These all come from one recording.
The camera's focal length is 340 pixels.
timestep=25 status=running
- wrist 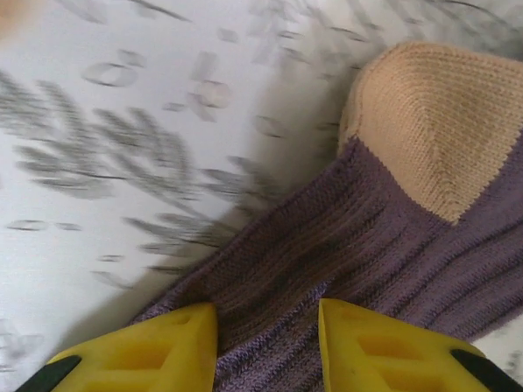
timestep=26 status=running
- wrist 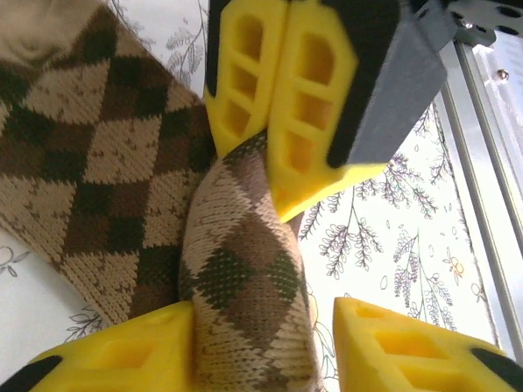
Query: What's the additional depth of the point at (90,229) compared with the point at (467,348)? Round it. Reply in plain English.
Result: The offset in depth of the point at (90,229) relative to the point at (467,348) is 0.05 m.
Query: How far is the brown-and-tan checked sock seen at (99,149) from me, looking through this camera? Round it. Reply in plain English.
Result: The distance from the camera to the brown-and-tan checked sock seen at (99,149) is 0.12 m.
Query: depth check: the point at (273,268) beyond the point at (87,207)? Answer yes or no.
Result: No.
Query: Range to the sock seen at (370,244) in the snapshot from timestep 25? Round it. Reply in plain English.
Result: The sock seen at (370,244) in the snapshot from timestep 25 has a depth from the camera of 0.09 m.
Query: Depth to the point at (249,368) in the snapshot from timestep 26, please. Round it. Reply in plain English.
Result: From where the picture was taken, the point at (249,368) in the snapshot from timestep 26 is about 0.07 m away.
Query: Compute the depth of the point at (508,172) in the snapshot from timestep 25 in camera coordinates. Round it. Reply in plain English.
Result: The point at (508,172) in the snapshot from timestep 25 has a depth from the camera of 0.09 m.
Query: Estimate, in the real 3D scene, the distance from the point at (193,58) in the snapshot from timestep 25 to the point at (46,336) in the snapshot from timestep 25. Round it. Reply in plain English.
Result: The real-world distance between the point at (193,58) in the snapshot from timestep 25 and the point at (46,336) in the snapshot from timestep 25 is approximately 0.08 m.
